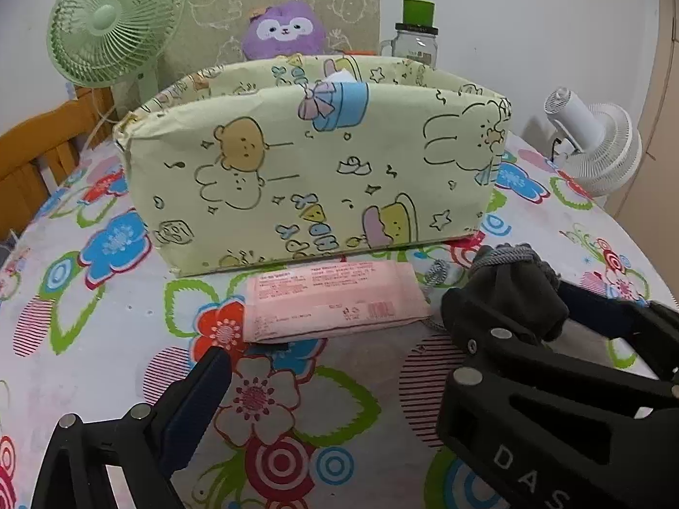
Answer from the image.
Prompt: If both were moved onto an empty tray, which would take up more of its surface, the pink packet seen at (296, 303) or the pale-yellow cartoon-print storage box seen at (242, 170)?
Response: the pale-yellow cartoon-print storage box

Prompt: If a printer prints this photo starting from its top edge, which of the pink packet seen at (296, 303) or the purple plush seen at (288, 28) gets printed first?
Response: the purple plush

Prompt: Suppose the pink packet seen at (296, 303) and the purple plush seen at (288, 28) were aligned directly in front of the lens, one behind the other. Which would be hidden, the purple plush seen at (288, 28) or the pink packet seen at (296, 303)?
Response: the purple plush

